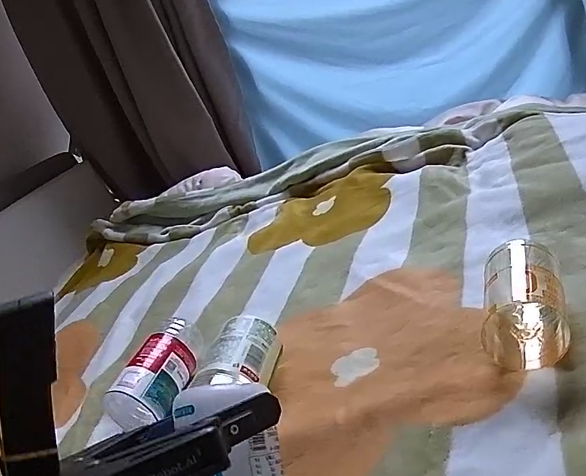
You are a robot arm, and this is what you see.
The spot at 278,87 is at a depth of 130.9 centimetres.
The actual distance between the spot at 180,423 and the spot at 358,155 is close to 64.2 centimetres.
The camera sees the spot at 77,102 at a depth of 130.7 centimetres.
